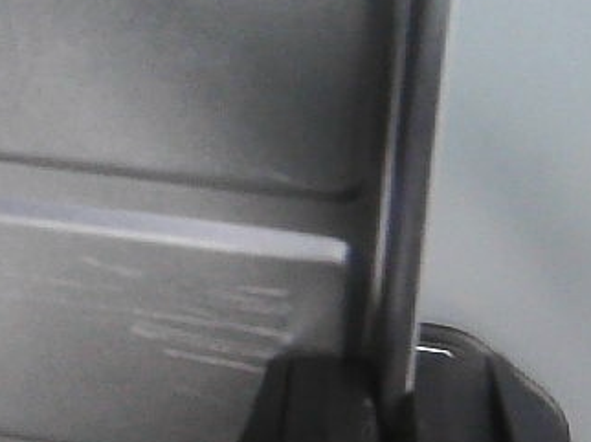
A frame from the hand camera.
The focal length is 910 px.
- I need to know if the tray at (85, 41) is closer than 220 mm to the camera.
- yes
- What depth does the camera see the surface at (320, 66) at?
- about 105 mm
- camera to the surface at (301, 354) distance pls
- about 113 mm
